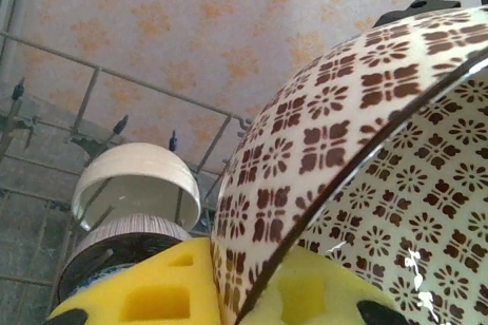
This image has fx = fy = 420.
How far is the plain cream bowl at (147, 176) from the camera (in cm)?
36.1
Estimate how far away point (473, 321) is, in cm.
13.5
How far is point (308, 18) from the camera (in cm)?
56.7
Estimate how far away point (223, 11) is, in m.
0.573
